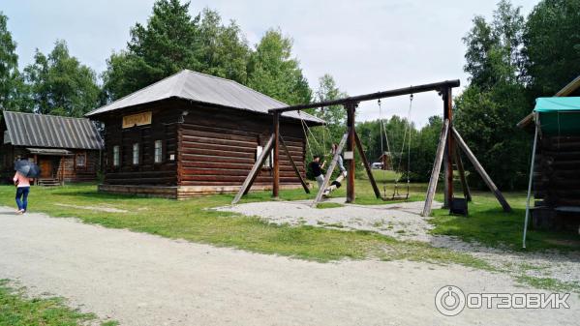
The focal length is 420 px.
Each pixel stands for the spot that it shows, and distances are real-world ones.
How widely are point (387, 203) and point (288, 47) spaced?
141 feet

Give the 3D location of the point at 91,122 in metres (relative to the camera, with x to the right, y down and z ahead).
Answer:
(-20.08, -4.12, 42.41)

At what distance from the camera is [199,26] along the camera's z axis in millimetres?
51705

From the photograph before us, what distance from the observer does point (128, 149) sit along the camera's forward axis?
23224 millimetres

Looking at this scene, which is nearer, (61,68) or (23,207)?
(23,207)

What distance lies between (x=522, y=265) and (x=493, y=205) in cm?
893

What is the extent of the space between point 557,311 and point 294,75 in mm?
51714

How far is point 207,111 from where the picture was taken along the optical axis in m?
20.8

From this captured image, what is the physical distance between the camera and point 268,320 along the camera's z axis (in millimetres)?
4180

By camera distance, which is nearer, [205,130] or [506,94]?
[205,130]

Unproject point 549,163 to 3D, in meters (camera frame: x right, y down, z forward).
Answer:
(6.99, 0.03, 11.31)

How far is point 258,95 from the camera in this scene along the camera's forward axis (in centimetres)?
2759

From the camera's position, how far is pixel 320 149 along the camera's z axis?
144 feet

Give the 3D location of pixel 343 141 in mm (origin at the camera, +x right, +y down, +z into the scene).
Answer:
(1940, -777, 15283)

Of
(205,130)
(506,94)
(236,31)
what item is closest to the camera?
(205,130)

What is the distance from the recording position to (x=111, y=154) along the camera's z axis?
24.6 meters

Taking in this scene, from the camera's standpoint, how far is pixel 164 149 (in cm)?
2051

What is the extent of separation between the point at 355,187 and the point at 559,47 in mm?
17928

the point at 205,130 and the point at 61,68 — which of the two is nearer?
the point at 205,130

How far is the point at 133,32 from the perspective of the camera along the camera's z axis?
169 ft

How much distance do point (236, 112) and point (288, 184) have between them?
554cm

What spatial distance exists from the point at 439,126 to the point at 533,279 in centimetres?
3864

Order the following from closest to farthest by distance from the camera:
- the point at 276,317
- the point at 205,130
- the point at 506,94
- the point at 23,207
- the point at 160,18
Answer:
1. the point at 276,317
2. the point at 23,207
3. the point at 205,130
4. the point at 506,94
5. the point at 160,18
